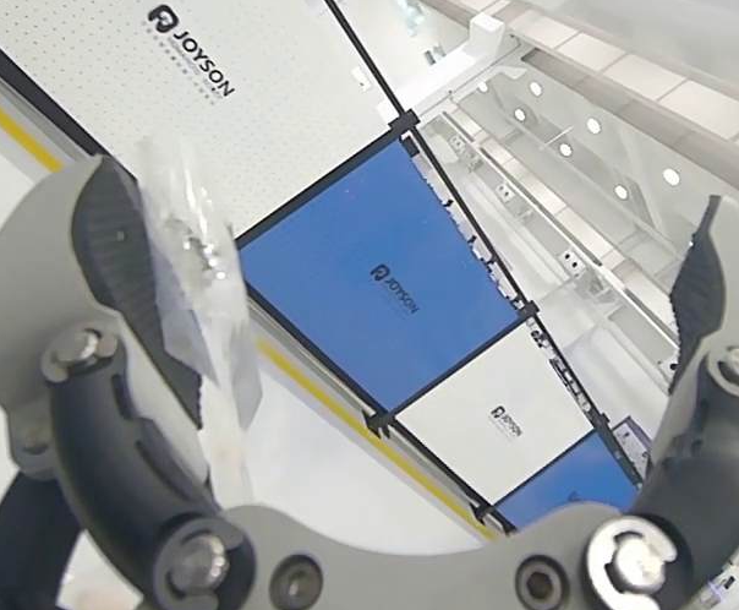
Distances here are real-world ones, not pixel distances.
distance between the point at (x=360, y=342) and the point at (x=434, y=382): 2 ft.
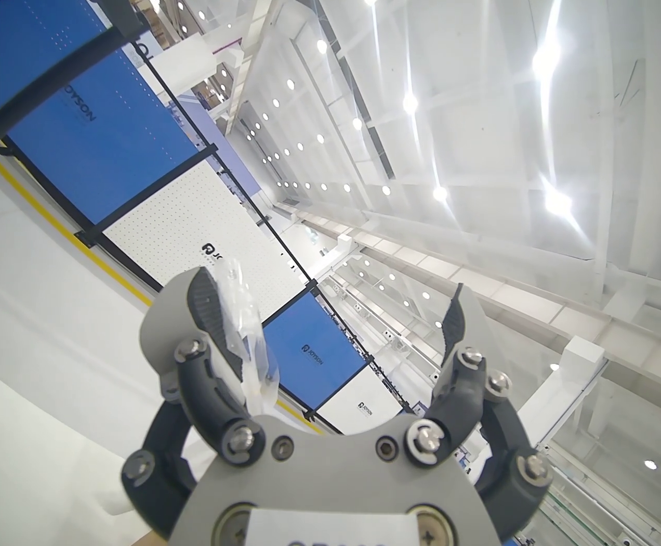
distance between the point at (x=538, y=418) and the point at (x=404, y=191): 29 ft.
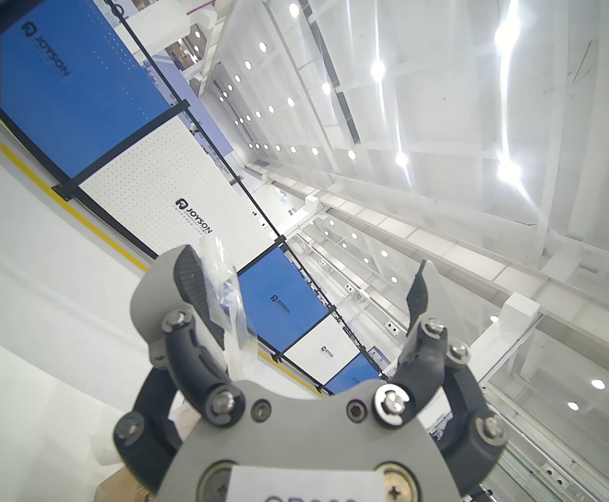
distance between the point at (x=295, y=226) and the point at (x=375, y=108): 24 ft.
